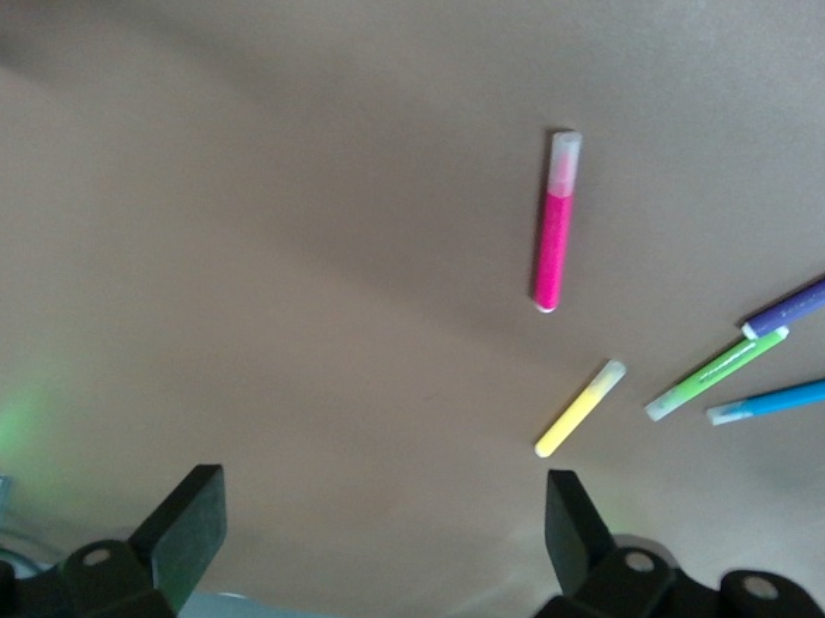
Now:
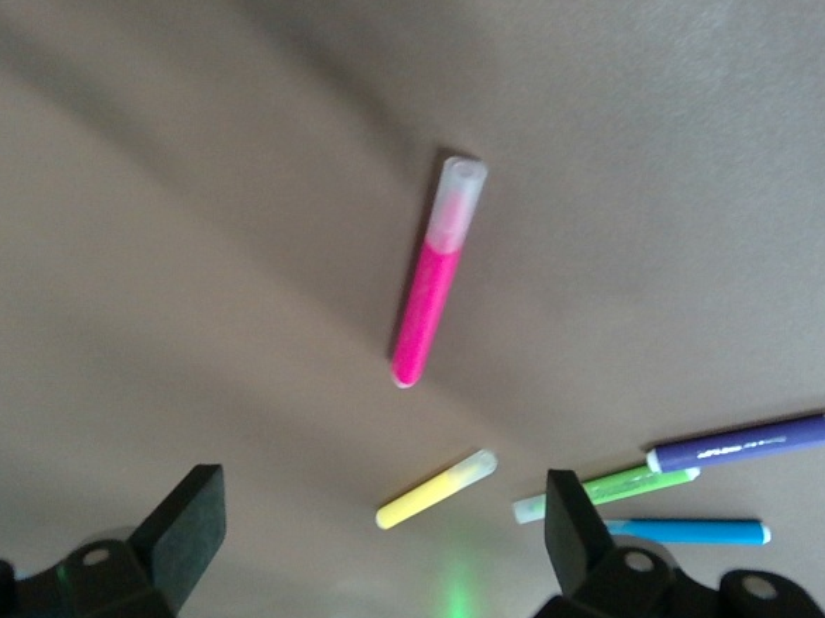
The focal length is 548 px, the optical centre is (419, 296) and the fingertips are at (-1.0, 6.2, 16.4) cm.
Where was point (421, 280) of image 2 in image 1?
[550, 222]
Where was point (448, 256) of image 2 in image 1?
[566, 199]
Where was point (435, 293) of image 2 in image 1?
[561, 229]
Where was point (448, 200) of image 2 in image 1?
[560, 160]
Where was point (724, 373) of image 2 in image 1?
[781, 241]
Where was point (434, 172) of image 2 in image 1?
[546, 145]
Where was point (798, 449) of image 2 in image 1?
out of view
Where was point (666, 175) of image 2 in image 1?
[698, 105]
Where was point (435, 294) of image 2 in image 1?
[561, 230]
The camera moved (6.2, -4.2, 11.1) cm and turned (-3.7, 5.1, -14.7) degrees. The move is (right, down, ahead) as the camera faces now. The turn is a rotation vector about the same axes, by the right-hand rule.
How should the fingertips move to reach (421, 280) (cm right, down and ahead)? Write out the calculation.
Match in image 1: (550, 222)
Lens distortion: small
With the camera's turn undone = (550, 222) rotated by (3.7, -5.1, 14.7) degrees = (520, 217)
Disparity in x = 520 - 421 = 99 px
Pixels from centre = 520 - 419 = 101 px
Depth = (focal length * move right - pixels from centre * move ahead) / disparity = (548 * 6.2 - 101 * 11.1) / 99 = (3397.6 - 1121.1) / 99 = 2276.5 / 99 = 23.0 cm
Right of the camera = (x - centre x) * depth / focal length = (421 - 419) * 23.0 / 548 = 0.1 cm
Down from the camera = (y - centre y) * depth / focal length = (280 - 296) * 23.0 / 548 = -0.7 cm
From the fingertips = (right, down, depth) - fingertips = (0.1, -0.7, 23.0) - (-1.0, 6.2, 16.4) = (1.1, -6.9, 6.6) cm
Between the fingers? no
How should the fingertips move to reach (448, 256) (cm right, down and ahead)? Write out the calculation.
Match in image 1: (566, 199)
Lens distortion: small
With the camera's turn undone = (566, 199) rotated by (3.7, -5.1, 14.7) degrees = (541, 199)
Disparity in x = 541 - 448 = 93 px
Pixels from centre = 541 - 419 = 122 px
Depth = (focal length * move right - pixels from centre * move ahead) / disparity = (548 * 6.2 - 122 * 11.1) / 93 = (3397.6 - 1354.2) / 93 = 2043.4 / 93 = 22.0 cm
Right of the camera = (x - centre x) * depth / focal length = (448 - 419) * 22.0 / 548 = 1.2 cm
Down from the camera = (y - centre y) * depth / focal length = (256 - 296) * 22.0 / 548 = -1.6 cm
From the fingertips = (right, down, depth) - fingertips = (1.2, -1.6, 22.0) - (-1.0, 6.2, 16.4) = (2.2, -7.8, 5.6) cm
Between the fingers? no
